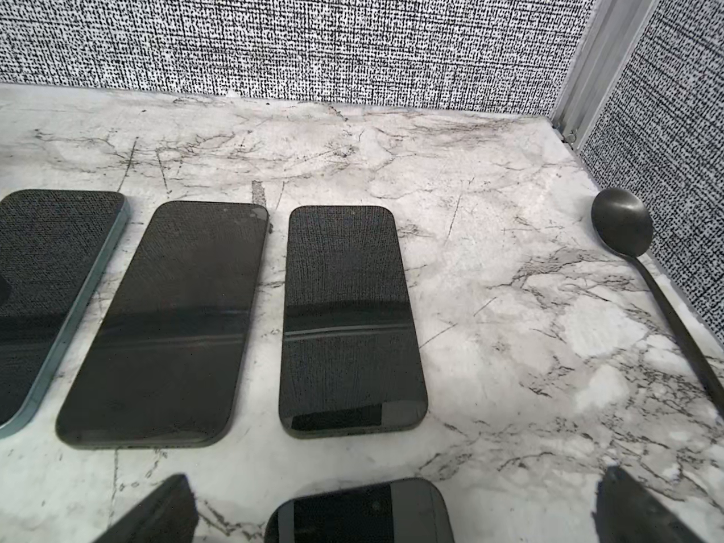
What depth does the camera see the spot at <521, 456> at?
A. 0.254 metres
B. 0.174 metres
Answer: B. 0.174 metres
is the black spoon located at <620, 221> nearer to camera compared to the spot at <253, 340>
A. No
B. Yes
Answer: A. No
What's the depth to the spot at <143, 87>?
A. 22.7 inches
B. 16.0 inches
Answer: B. 16.0 inches
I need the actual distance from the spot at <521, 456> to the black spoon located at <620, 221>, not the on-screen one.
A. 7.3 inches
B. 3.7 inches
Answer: A. 7.3 inches
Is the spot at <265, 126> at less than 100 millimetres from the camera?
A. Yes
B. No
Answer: B. No
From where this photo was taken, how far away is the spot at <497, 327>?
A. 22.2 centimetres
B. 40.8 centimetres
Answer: A. 22.2 centimetres
